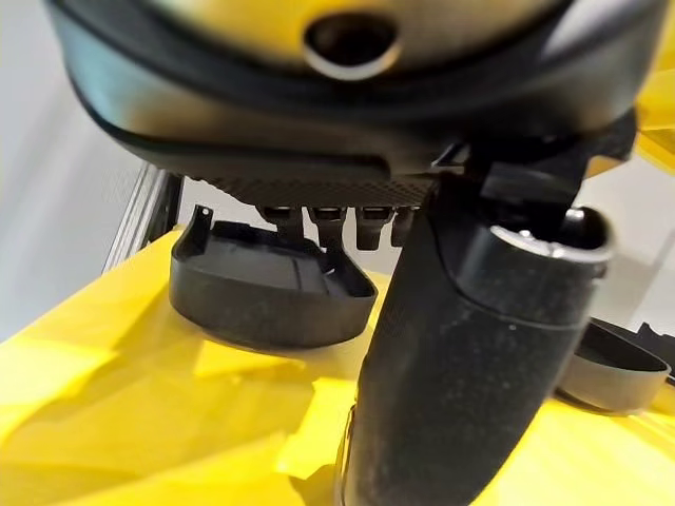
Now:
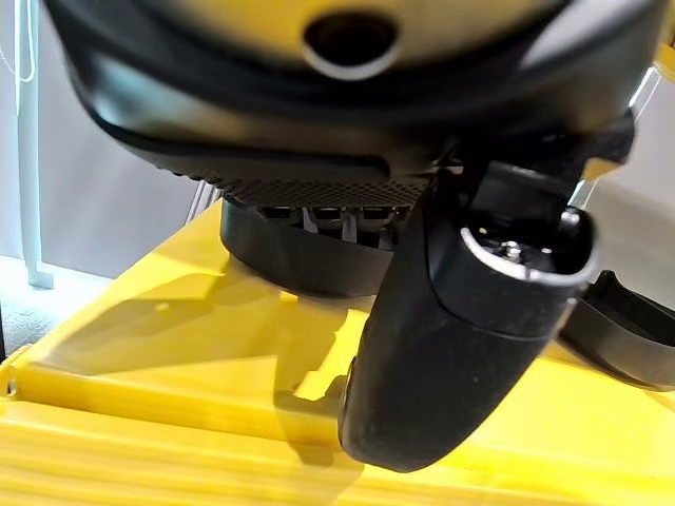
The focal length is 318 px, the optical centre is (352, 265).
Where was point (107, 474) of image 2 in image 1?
out of view
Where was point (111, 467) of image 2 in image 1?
out of view
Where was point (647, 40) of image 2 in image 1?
on the gripper
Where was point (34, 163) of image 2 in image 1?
out of view
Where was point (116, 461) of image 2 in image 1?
out of view
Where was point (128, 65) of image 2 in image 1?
on the gripper
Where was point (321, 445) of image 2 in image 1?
out of view
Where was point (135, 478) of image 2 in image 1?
out of view
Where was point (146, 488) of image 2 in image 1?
out of view
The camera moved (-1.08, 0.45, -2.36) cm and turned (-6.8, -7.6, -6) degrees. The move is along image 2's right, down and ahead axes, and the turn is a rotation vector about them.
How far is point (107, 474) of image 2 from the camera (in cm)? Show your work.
Same point in image 1: out of view, so can't triangulate
Depth by eye: about 9.2 cm
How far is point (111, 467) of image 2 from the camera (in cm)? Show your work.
Same point in image 1: out of view, so can't triangulate
Depth by eye: about 9.4 cm
